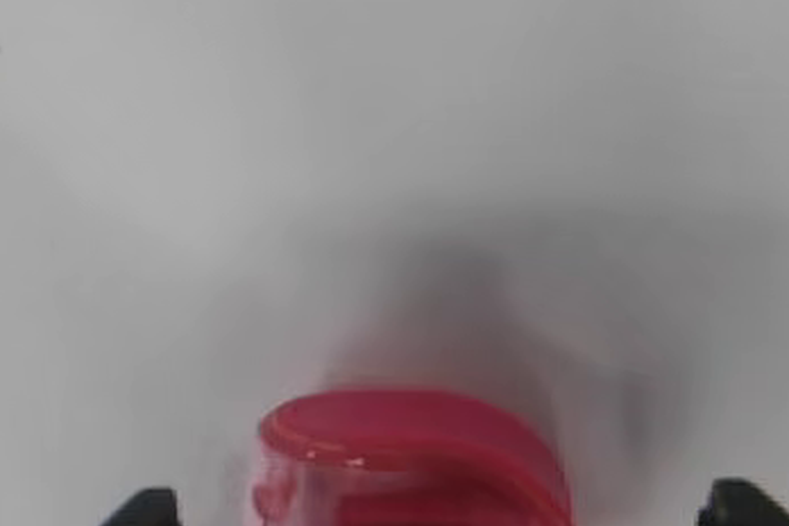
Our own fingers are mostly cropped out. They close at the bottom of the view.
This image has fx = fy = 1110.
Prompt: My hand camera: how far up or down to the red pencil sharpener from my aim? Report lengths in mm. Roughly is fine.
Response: down by 5mm

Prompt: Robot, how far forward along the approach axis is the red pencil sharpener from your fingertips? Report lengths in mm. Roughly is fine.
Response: around 7mm

